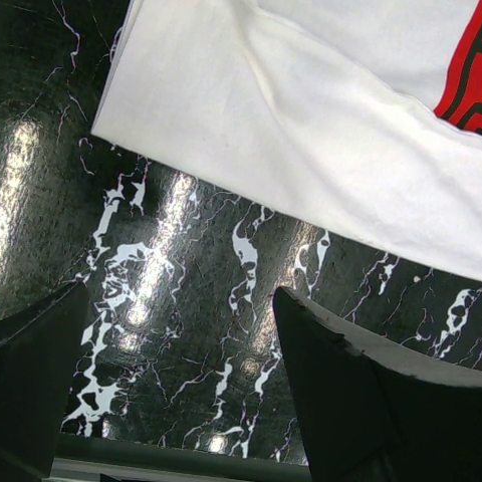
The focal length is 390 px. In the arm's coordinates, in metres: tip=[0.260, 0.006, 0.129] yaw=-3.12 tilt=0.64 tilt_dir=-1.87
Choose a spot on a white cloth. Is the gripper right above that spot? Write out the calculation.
White cloth: pixel (258, 102)
Going straight down, the gripper lands at: (141, 228)
Gap right in the picture ≈ 0.075 m
Gap up in the picture ≈ 0.080 m
Picture right, in the arm's axes = (cos(yaw), sin(yaw)) = (cos(-3.12), sin(-3.12)) = (-1.000, -0.022)
Picture up, in the arm's axes = (-sin(yaw), cos(yaw)) = (0.022, -1.000)
Move = gap right × picture right + gap up × picture up = 0.075 × (-1.000, -0.022) + 0.080 × (0.022, -1.000) = (-0.073, -0.082) m
New position = tip + move = (0.260, 0.006) + (-0.073, -0.082) = (0.187, -0.076) m
Length of the move = √((-0.073)² + (-0.082)²) = 0.110 m
Lined up (within 0.02 m)? 0.110 ≥ 0.02, so no
